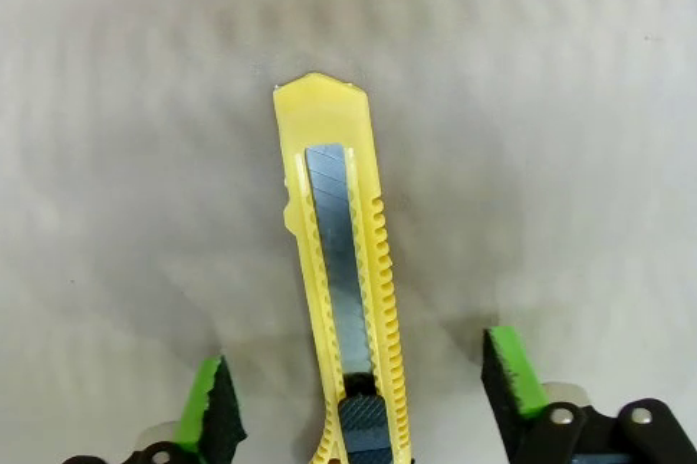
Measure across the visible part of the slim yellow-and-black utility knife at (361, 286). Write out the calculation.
Actual size ≈ 2.3 cm
Endpoints: (306, 291), (392, 284)
Apparent size = √((392 - 306)² + (291 - 284)²) = 86 px
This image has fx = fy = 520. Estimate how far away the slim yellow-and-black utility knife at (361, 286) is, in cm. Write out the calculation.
Depth = focal length × actual size / apparent size = 520 × 2.3 / 86 = 13.9 cm
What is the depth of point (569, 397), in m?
0.103
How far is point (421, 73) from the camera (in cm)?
12.5
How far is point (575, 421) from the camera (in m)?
0.089
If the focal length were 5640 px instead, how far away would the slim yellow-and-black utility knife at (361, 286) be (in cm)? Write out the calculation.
Depth = focal length × actual size / apparent size = 5640 × 2.3 / 86 = 150.8 cm
